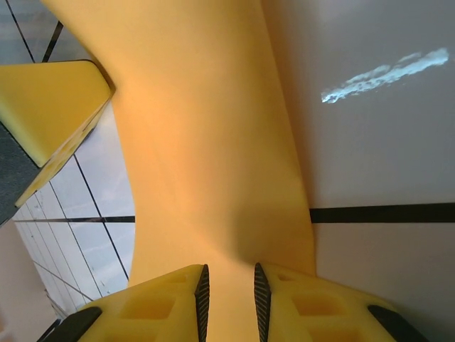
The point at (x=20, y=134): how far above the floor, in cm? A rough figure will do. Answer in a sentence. Relative to the floor, the height of the point at (x=20, y=134) is 4 centimetres.
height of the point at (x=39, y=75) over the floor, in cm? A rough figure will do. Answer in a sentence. The point at (x=39, y=75) is 3 centimetres above the floor.
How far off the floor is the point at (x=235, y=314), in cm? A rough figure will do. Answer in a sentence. Measured up from the floor, the point at (x=235, y=314) is at 0 centimetres.
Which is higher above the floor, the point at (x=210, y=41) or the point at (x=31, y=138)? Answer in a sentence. The one that's higher is the point at (x=31, y=138).
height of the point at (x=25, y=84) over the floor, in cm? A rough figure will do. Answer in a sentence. Measured up from the floor, the point at (x=25, y=84) is at 3 centimetres.
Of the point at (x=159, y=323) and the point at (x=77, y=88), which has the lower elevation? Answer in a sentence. The one that's lower is the point at (x=77, y=88).
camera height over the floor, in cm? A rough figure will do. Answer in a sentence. The camera is 6 centimetres above the floor.
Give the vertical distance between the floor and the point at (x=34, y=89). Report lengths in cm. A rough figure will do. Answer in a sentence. The point at (x=34, y=89) is 3 centimetres above the floor.
